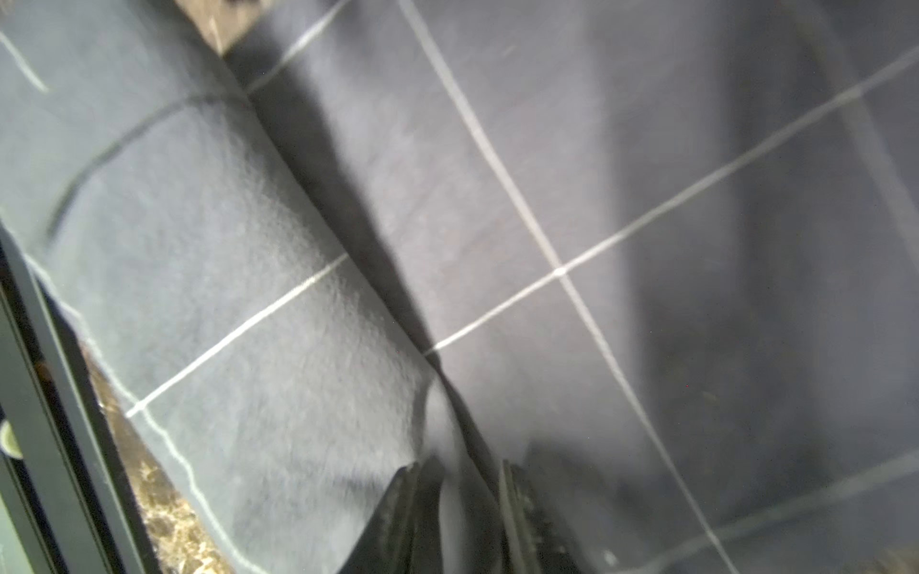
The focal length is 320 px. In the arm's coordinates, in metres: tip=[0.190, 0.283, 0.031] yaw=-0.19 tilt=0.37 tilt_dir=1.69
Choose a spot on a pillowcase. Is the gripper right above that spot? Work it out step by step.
Pillowcase: pixel (645, 198)
Spot straight below the gripper: (457, 476)
Gap right in the picture ≈ 0.052 m
Gap up in the picture ≈ 0.076 m
Picture right, in the arm's axes = (cos(yaw), sin(yaw)) = (cos(-0.19), sin(-0.19)) = (0.982, -0.189)
Picture up, in the arm's axes = (-sin(yaw), cos(yaw)) = (0.189, 0.982)
Move = gap right × picture right + gap up × picture up = 0.052 × (0.982, -0.189) + 0.076 × (0.189, 0.982) = (0.065, 0.065) m
Goal = tip + move = (0.190, 0.283) + (0.065, 0.065) = (0.255, 0.348) m
Length of the move = √(0.065² + 0.065²) = 0.092 m
Lined up (within 0.02 m)? 0.092 ≥ 0.02, so no
